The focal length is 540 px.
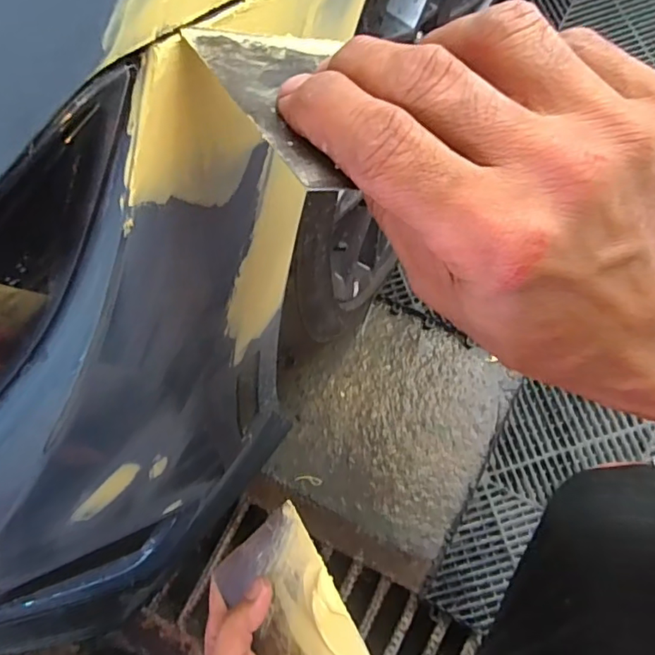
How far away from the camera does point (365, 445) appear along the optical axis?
0.848m

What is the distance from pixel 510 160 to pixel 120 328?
0.609 feet

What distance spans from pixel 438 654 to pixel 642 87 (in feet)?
2.648

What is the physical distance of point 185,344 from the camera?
0.995ft

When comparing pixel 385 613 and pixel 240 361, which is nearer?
pixel 240 361

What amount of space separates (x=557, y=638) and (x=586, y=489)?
0.109 metres

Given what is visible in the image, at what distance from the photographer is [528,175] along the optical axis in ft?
0.482

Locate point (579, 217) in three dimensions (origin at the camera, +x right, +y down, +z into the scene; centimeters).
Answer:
(6.7, -2.9, 14.8)

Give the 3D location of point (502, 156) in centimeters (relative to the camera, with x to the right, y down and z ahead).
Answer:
(4.7, -4.6, 15.0)

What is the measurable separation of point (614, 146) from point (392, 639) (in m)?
0.802

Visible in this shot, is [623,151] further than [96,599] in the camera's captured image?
No

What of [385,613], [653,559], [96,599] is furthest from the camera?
[385,613]

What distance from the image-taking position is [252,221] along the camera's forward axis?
0.968ft

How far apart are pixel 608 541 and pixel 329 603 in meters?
0.188

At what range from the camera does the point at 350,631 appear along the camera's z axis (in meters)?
0.329

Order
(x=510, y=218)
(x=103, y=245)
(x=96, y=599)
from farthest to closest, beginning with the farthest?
(x=96, y=599), (x=103, y=245), (x=510, y=218)

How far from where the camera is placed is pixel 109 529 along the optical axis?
374 mm

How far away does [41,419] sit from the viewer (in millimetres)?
249

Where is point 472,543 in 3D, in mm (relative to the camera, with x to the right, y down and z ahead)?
(215, 323, 784)

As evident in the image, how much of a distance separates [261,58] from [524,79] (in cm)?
9.8

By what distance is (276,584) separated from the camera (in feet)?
1.168

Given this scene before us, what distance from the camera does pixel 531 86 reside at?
0.161m
